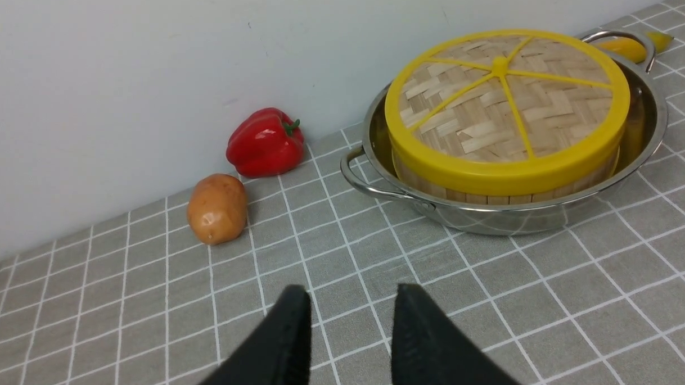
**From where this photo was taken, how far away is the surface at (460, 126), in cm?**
Somewhere near 45.8 centimetres.

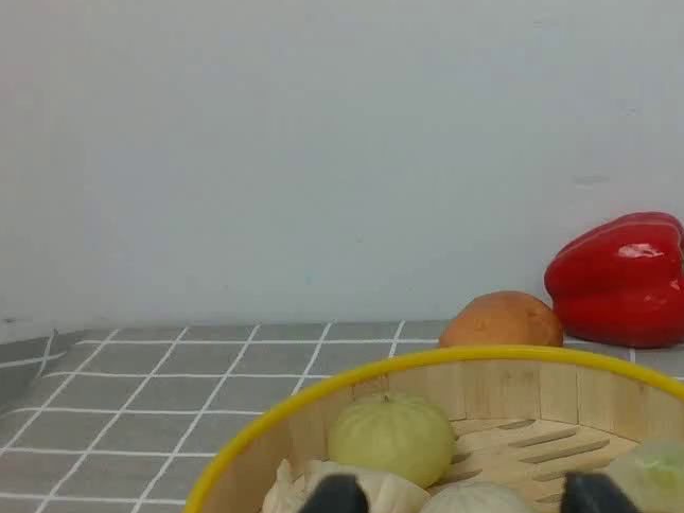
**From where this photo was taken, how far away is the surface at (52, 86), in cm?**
Somewhere near 59.7 centimetres.

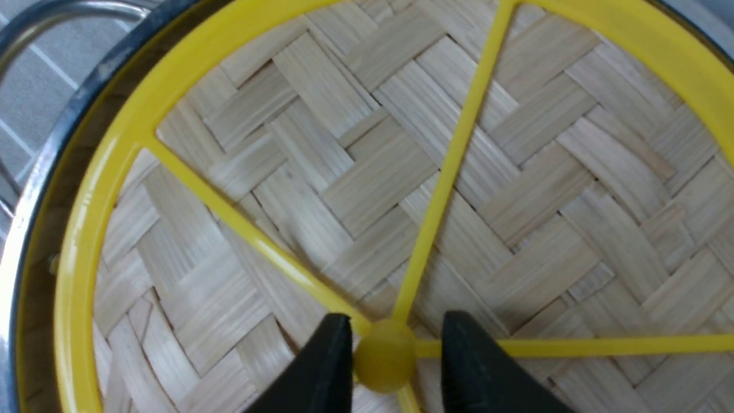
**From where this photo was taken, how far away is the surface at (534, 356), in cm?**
Somewhere near 12.1 centimetres.

